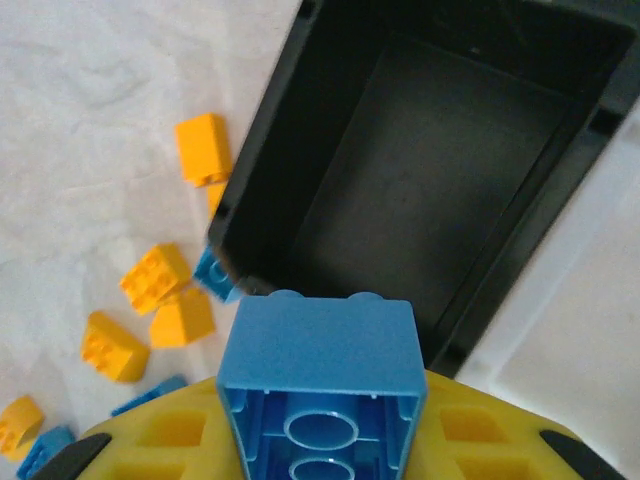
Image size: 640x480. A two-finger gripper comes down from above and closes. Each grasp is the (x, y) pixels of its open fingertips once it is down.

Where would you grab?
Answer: [[118, 391], [130, 318]]

